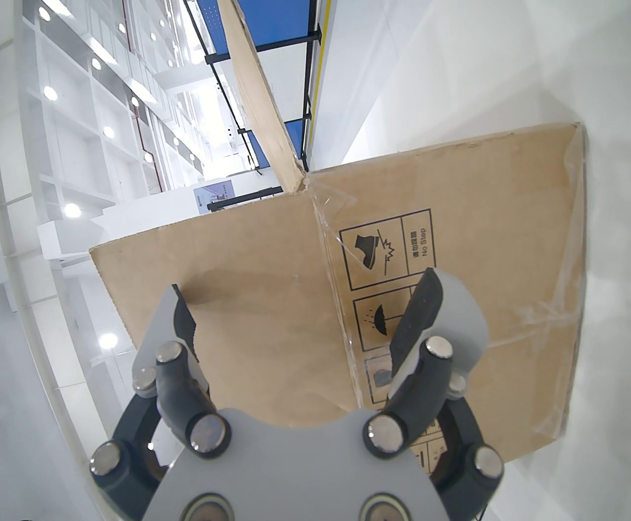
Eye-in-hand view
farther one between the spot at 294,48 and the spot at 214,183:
spot at 214,183
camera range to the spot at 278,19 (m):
2.0
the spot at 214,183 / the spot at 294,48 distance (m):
2.1
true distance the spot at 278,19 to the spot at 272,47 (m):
0.3
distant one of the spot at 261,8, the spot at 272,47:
spot at 272,47
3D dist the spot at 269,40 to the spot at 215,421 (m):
3.1
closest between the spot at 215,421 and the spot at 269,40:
spot at 215,421
